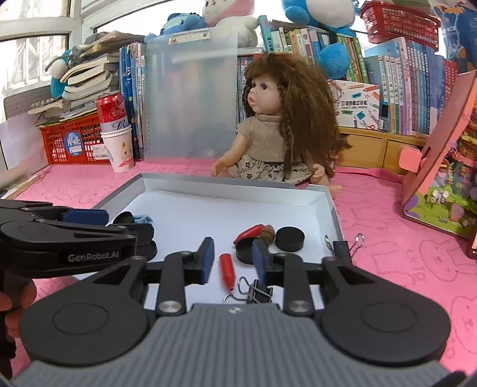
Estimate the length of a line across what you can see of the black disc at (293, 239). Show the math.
Physical size ≈ 3.2 cm
Opposite edges: (275, 236), (304, 241)
Size in pixels = √((304 - 275)² + (241 - 236)²) = 29 px
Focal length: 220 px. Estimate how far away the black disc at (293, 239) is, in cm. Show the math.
Distance from the camera = focal length · physical size / size in pixels = 220 · 3.2 / 29 = 24.3 cm
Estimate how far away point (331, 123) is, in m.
0.30
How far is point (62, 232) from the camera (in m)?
0.10
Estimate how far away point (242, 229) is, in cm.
27.1
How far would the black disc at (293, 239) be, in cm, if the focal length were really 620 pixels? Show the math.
Distance from the camera = focal length · physical size / size in pixels = 620 · 3.2 / 29 = 68.4 cm
